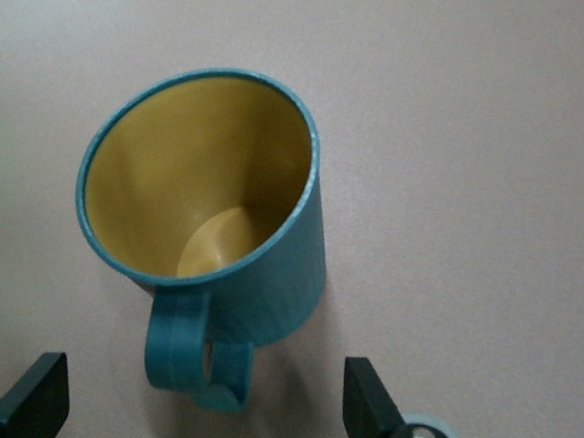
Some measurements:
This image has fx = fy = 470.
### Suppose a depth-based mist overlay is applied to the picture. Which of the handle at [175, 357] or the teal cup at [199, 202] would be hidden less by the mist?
the handle

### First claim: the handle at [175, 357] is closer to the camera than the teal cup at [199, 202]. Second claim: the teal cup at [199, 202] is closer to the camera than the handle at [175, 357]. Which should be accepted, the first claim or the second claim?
the first claim

